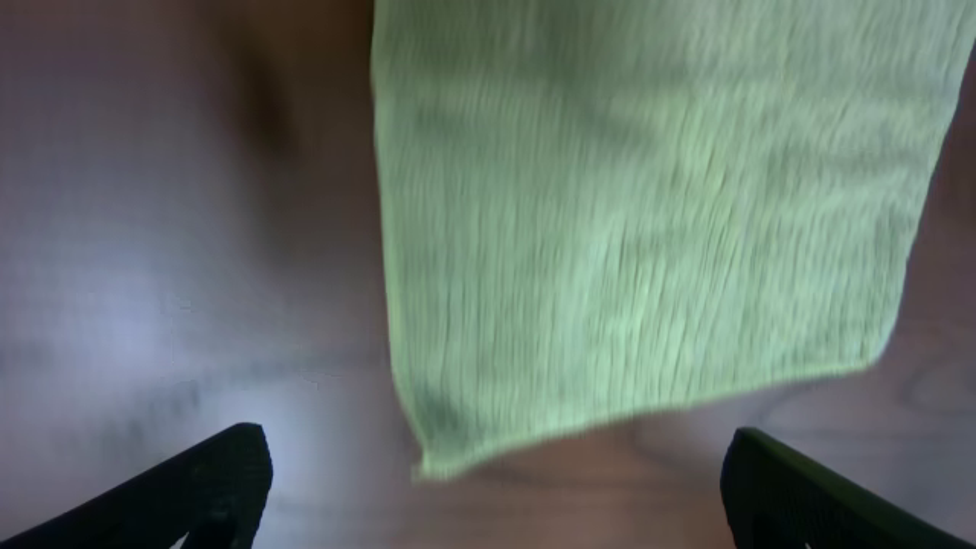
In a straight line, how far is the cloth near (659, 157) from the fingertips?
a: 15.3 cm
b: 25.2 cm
a

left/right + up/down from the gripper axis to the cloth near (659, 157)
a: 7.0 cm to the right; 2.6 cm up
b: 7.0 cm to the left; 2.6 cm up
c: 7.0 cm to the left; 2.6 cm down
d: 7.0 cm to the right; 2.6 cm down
a

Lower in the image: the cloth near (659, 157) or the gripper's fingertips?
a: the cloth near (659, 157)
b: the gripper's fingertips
b

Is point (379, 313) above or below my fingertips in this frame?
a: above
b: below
a

